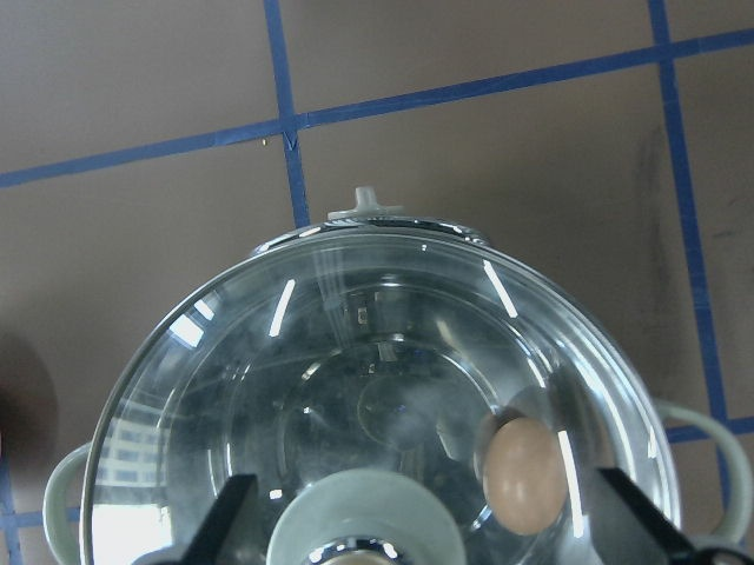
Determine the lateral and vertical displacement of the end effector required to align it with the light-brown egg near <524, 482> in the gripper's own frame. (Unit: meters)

Right 0.061 meters, down 0.053 meters

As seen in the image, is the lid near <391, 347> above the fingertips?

Yes

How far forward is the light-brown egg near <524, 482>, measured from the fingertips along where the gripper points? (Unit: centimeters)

11.1 centimeters

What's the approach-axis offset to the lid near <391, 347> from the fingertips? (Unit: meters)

0.154 meters

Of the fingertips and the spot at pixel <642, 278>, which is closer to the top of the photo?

The spot at pixel <642, 278>

